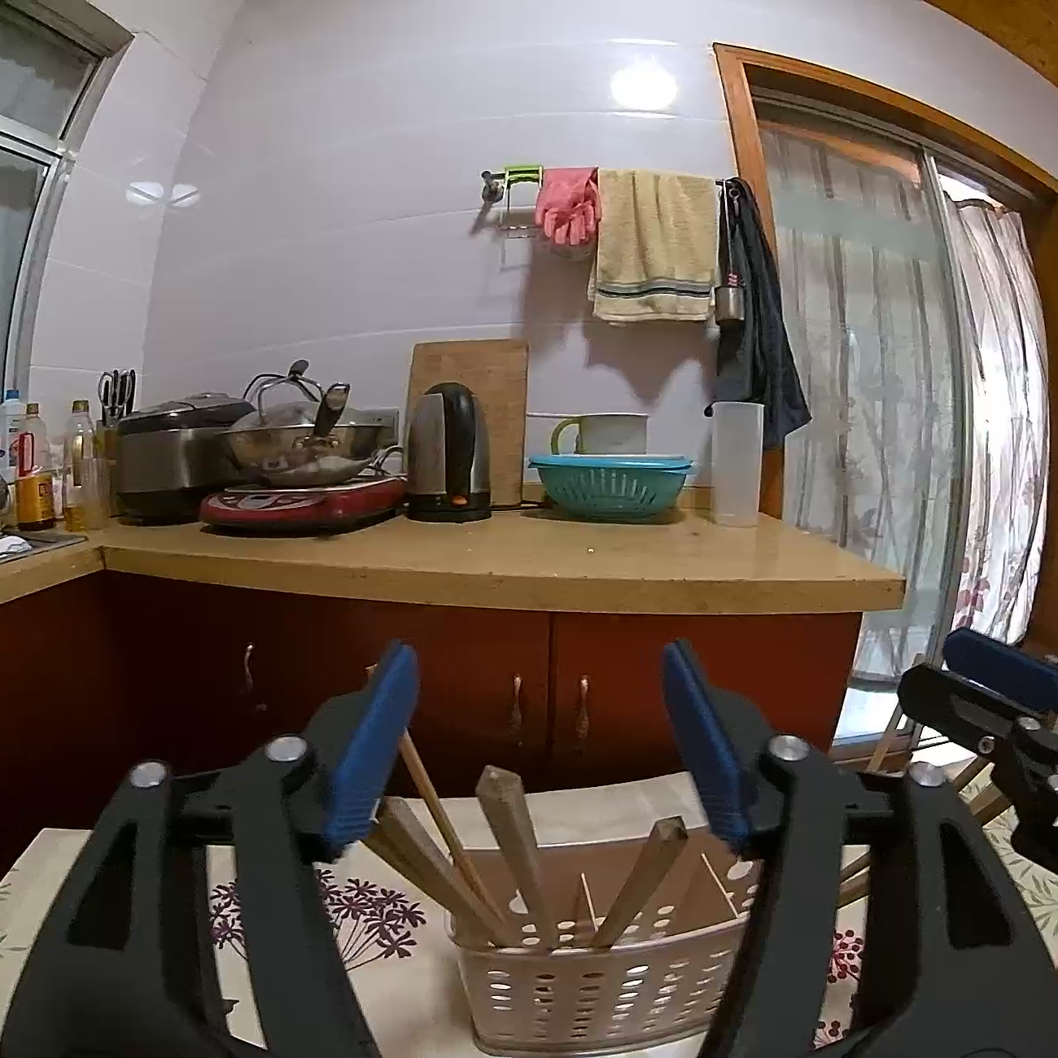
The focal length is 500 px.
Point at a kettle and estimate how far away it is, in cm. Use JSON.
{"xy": [450, 452], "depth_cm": 79.5}
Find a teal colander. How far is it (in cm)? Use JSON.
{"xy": [610, 486], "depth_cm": 80.1}
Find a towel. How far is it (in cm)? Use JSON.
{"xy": [654, 243], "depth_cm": 88.4}
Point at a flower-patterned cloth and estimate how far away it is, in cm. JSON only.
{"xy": [365, 920], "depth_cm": 26.0}
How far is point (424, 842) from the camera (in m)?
0.106
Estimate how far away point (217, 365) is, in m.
1.103
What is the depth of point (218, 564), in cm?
54.8
